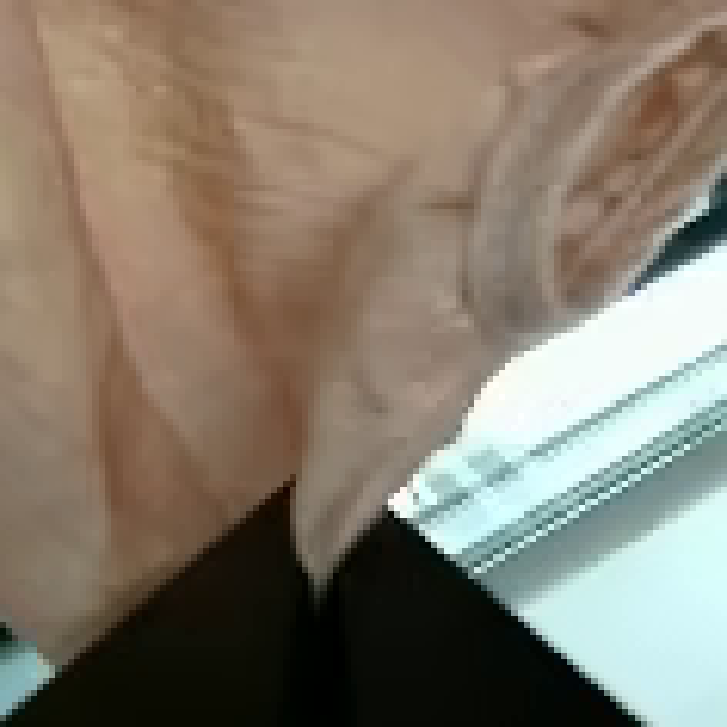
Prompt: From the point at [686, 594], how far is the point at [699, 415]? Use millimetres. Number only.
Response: 38

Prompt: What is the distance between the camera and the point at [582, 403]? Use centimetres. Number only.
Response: 27.0

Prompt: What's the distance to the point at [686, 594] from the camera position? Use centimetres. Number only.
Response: 29.4

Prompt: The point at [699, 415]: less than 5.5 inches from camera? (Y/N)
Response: N

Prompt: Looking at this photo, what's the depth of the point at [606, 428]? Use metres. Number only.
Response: 0.275

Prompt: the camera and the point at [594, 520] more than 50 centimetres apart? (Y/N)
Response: N

